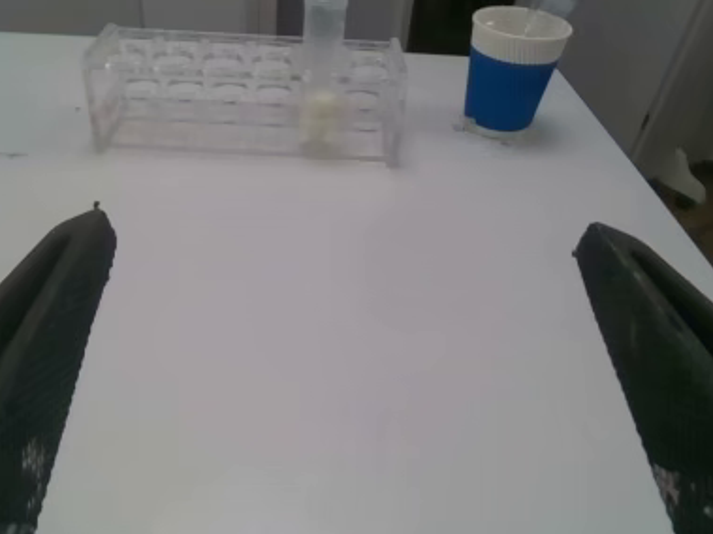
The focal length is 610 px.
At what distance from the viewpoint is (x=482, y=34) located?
1.606ft

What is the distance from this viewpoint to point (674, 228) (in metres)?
0.453

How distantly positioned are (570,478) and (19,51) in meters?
0.619

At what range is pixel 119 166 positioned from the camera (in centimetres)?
44.3

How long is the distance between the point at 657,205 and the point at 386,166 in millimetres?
202

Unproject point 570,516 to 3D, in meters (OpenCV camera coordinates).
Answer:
(0.091, 0.107, 0.273)

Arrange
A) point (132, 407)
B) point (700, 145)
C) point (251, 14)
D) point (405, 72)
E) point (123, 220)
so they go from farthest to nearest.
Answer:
point (700, 145) → point (251, 14) → point (405, 72) → point (123, 220) → point (132, 407)

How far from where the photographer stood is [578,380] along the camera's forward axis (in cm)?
33.2

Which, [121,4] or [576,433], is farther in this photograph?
[121,4]

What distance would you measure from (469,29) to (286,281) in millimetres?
2465

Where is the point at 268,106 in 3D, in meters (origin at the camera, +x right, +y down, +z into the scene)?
(-0.069, -0.123, 0.463)

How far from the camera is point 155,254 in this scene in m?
0.371

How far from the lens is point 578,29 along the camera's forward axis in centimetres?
151.6

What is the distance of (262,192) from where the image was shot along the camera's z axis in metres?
0.435

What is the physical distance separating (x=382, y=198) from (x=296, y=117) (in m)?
0.097

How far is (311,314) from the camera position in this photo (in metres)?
0.346

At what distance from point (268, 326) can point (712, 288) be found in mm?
279

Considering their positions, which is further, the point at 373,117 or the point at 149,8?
the point at 149,8

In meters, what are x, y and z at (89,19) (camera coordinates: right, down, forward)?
(-0.594, -0.551, 1.296)

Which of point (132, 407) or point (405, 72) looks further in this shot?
point (405, 72)

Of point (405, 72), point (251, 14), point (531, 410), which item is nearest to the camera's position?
point (531, 410)

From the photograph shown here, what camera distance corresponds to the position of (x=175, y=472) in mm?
264

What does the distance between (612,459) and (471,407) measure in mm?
67
